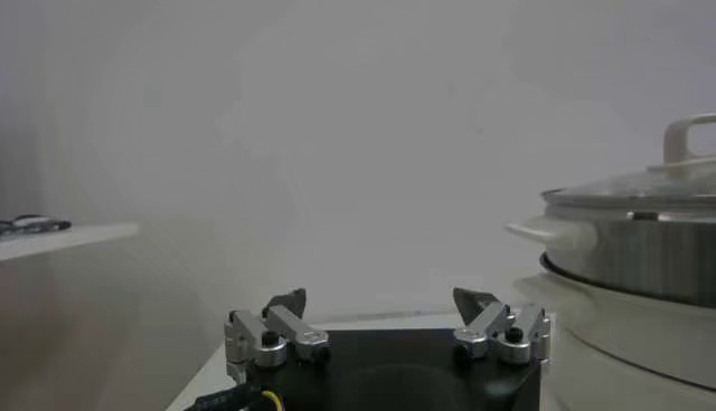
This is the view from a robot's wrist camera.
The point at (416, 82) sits 647mm from the camera.
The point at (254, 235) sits 658mm from the camera.
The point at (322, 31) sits 636mm from the camera.
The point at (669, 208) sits 244mm from the camera.
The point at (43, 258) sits 648mm from the camera.
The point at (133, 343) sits 663mm from the camera.
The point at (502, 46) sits 643mm from the camera.
